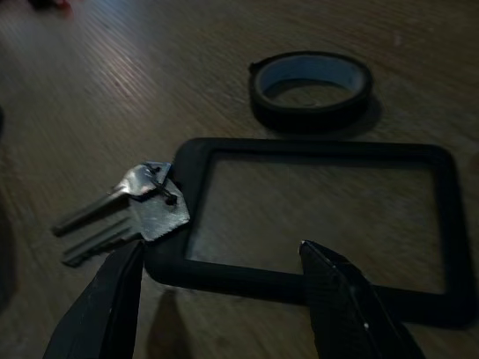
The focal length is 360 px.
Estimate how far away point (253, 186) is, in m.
0.138
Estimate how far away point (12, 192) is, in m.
0.166
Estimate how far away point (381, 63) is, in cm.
16.4
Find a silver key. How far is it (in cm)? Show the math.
Location: (147, 176)
Opposite edges: (53, 234), (169, 163)
Size in pixels = sqrt((169 - 53)**2 + (234 - 163)**2) = 136 px
Physical size ~ 5.5 cm
Distance from the camera = focal length * physical size / size in pixels = 360 * 5.5 / 136 = 14.6 cm
